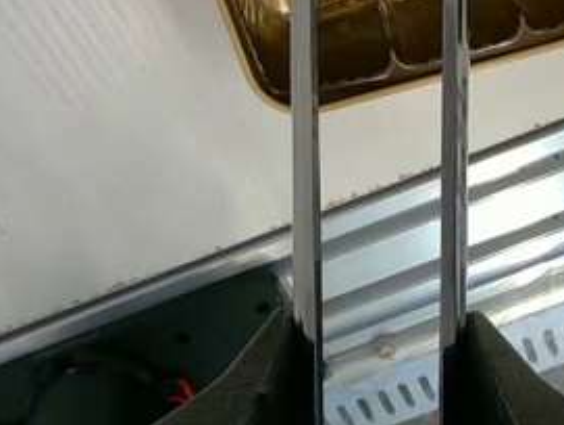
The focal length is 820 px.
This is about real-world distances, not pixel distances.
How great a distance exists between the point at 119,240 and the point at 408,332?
138 millimetres

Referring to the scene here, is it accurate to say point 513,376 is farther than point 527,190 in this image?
No

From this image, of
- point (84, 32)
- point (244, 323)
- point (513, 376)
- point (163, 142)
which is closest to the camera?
point (513, 376)

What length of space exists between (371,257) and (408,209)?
0.095 ft

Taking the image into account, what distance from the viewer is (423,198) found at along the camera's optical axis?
0.35 meters

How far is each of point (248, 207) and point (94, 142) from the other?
0.218 feet

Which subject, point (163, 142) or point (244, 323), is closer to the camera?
point (163, 142)

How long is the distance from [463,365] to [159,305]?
0.891ft

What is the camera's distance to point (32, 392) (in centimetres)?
38.9

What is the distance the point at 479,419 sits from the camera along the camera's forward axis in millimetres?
93

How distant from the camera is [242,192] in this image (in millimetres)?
349

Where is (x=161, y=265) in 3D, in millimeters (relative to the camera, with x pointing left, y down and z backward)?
(52, 23, -369)

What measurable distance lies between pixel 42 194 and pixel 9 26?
7.1 centimetres

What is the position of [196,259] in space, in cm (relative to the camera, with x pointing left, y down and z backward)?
(3.6, 2.1, -36.7)

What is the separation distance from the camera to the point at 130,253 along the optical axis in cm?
36.4

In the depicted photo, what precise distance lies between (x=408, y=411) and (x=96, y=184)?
190 millimetres

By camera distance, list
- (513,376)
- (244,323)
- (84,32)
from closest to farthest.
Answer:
1. (513,376)
2. (84,32)
3. (244,323)

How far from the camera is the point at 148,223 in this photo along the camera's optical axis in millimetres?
357

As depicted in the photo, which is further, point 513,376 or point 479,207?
point 479,207

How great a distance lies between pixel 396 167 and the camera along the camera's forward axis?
34.2cm

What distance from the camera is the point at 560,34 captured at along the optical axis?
256 millimetres

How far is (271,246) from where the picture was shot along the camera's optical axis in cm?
36.4

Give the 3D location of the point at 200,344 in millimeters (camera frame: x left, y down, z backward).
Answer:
(36, 61, -384)
